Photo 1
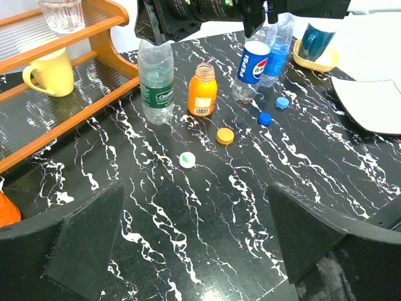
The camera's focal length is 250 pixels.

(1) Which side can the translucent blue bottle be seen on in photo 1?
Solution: Right
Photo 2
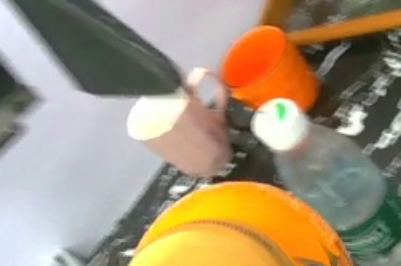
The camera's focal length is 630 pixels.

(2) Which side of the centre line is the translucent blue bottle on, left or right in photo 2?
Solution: Right
